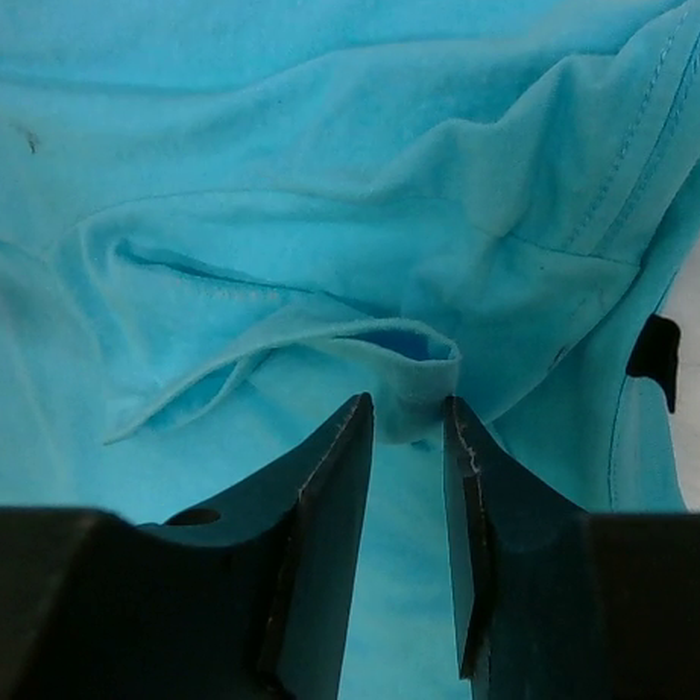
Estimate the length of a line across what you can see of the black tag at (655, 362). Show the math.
Actual span ≈ 1.2 cm
Endpoints: (629, 361), (678, 364)
Span in pixels = √((678 - 629)² + (364 - 361)²) = 49 px
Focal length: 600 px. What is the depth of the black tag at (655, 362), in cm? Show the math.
Depth = focal length · actual span / span in pixels = 600 · 1.2 / 49 = 14.7 cm
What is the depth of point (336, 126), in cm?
16.3
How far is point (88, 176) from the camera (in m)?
0.207
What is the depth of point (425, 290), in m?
0.162
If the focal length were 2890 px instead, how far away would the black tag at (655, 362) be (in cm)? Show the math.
Depth = focal length · actual span / span in pixels = 2890 · 1.2 / 49 = 70.8 cm
